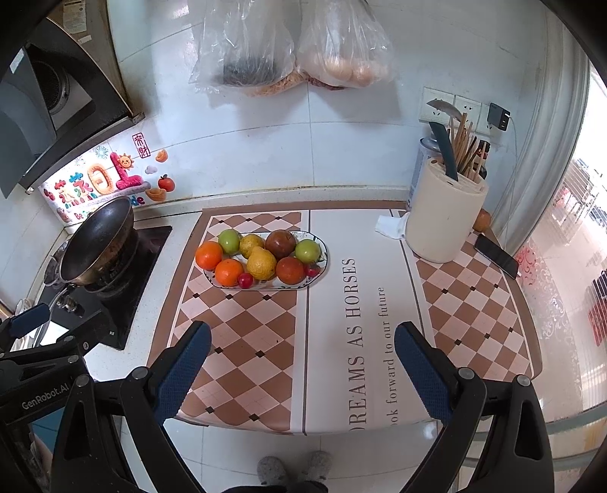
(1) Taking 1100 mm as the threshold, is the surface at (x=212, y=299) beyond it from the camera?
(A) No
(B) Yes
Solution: (A)
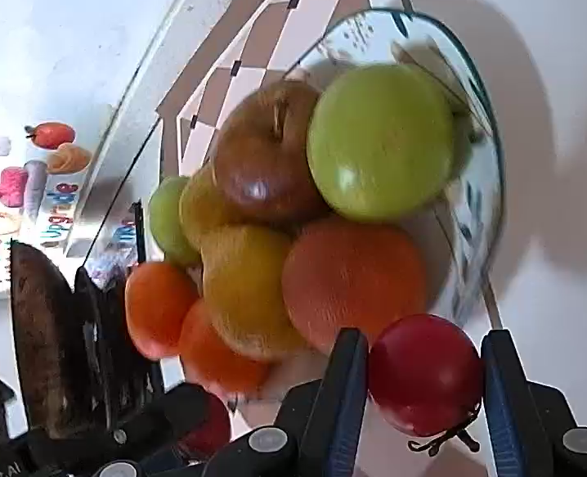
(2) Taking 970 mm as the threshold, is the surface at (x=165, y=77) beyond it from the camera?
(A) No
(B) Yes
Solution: (A)
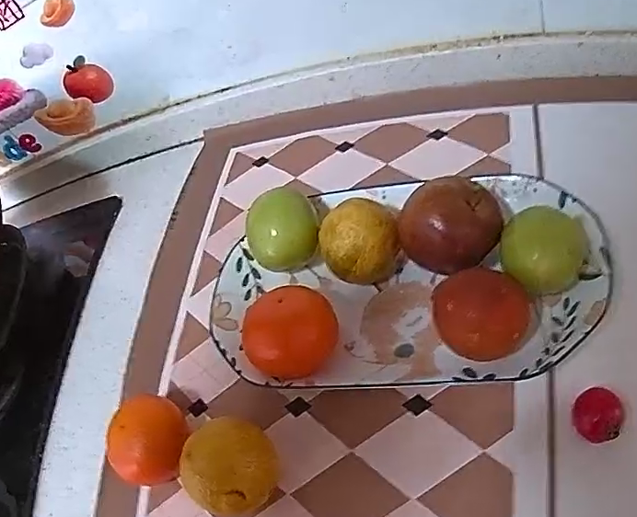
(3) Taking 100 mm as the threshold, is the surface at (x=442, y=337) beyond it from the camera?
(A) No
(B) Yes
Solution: (B)
